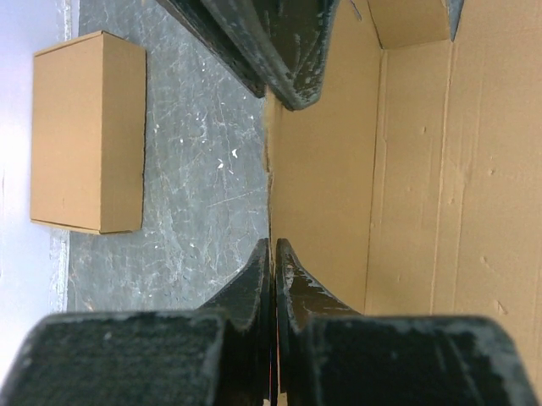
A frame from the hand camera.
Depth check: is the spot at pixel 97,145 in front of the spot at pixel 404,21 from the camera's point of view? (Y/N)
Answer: N
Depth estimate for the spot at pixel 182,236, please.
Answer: approx. 43.6 centimetres
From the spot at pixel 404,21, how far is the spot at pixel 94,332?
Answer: approx. 30.6 centimetres
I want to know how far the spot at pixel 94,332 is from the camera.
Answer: approx. 3.3 centimetres
